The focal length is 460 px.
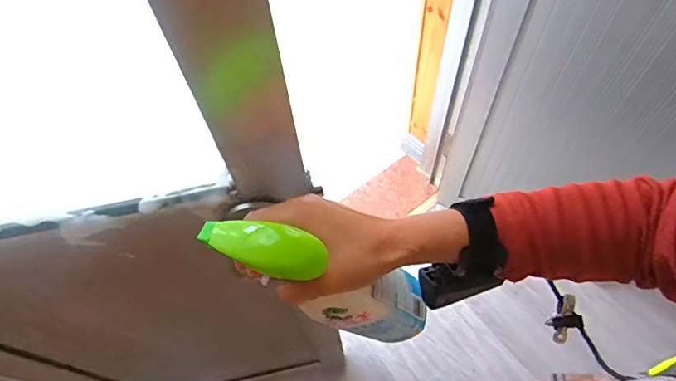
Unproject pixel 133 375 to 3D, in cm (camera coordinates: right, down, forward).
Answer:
(-41.5, 37.5, 95.4)

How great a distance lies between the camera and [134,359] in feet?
2.827

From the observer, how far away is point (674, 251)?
29.9 centimetres

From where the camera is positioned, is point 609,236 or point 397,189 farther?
point 397,189

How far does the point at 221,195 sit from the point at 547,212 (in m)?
0.281

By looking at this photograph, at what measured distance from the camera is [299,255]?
31.1 cm

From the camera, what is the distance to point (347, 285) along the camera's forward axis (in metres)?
0.328

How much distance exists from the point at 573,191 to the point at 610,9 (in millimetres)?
597

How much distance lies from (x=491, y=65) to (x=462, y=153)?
0.318m

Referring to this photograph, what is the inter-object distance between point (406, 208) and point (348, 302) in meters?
1.151

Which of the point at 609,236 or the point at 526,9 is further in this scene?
the point at 526,9

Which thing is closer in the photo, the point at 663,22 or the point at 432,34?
the point at 663,22

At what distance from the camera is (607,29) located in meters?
0.814

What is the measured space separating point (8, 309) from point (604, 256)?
2.123 feet

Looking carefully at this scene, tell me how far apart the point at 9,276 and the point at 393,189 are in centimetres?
116.9

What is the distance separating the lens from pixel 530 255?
0.345 m

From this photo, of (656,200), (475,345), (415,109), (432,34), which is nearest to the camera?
(656,200)

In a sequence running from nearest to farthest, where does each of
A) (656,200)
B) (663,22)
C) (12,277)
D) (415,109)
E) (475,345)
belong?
(656,200) < (12,277) < (663,22) < (475,345) < (415,109)

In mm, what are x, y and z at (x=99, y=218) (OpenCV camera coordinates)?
(-219, 26, 432)

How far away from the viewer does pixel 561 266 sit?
0.348 metres

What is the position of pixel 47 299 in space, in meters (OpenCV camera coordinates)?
(-0.354, 0.132, 0.574)

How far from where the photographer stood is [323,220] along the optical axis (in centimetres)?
33.4

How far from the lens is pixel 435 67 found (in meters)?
1.230
